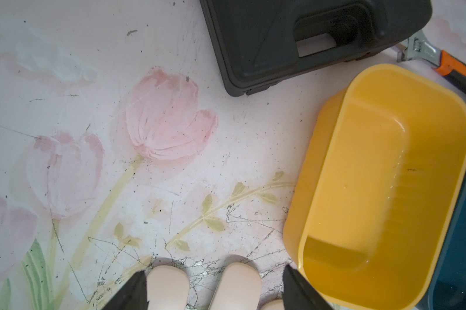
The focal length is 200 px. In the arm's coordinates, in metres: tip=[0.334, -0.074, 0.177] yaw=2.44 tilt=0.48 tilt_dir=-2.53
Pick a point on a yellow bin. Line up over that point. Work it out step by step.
Yellow bin: at (391, 146)
Where the gripper would land: (200, 212)
Error right in the image: about 0.266 m
Error up in the image: about 0.081 m
Image right, in the arm's axes = (cos(yaw), sin(yaw)) = (cos(2.44), sin(2.44)) = (-0.764, 0.645)
Image up, in the arm's axes = (-sin(yaw), cos(yaw)) = (-0.645, -0.764)
Move = error right * image right + error up * image up = 0.266 * (-0.764, 0.645) + 0.081 * (-0.645, -0.764) = (-0.255, 0.110) m
Goal = tip + move = (0.334, -0.074) + (-0.255, 0.110) = (0.079, 0.036) m
Length of the move = sqrt((-0.255)^2 + 0.110^2) = 0.278 m
Lined up to begin with (within 0.02 m)? 0.278 >= 0.02, so no
